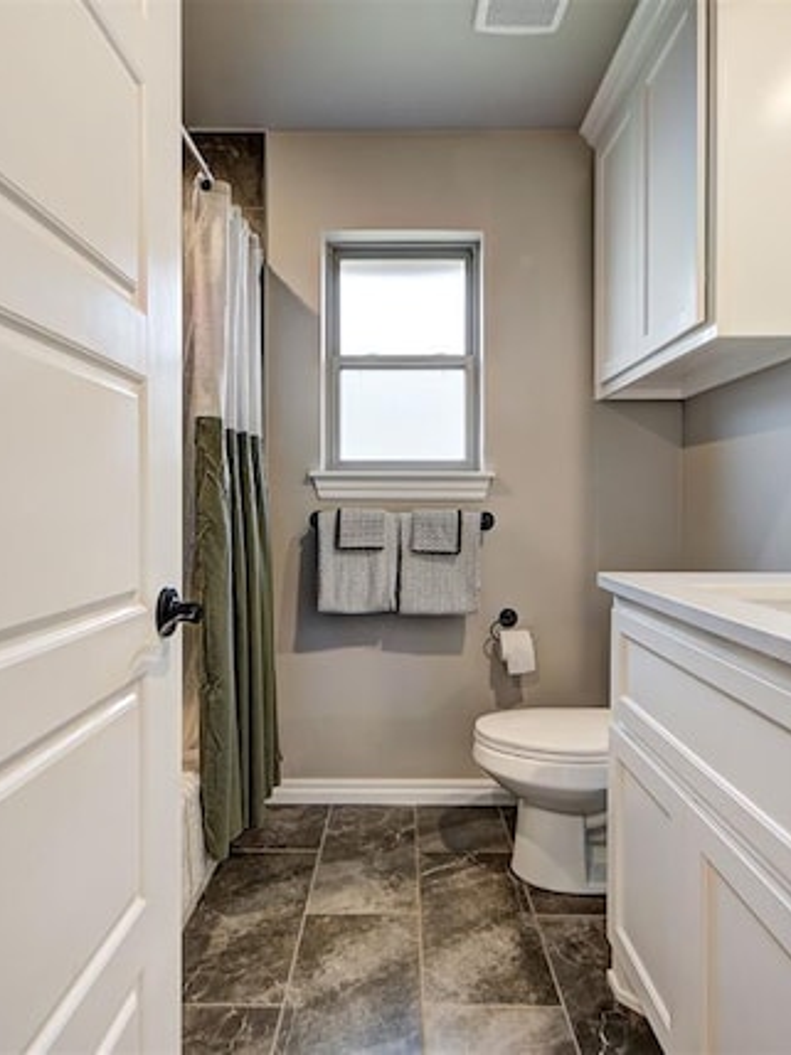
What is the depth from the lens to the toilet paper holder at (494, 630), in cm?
244.1
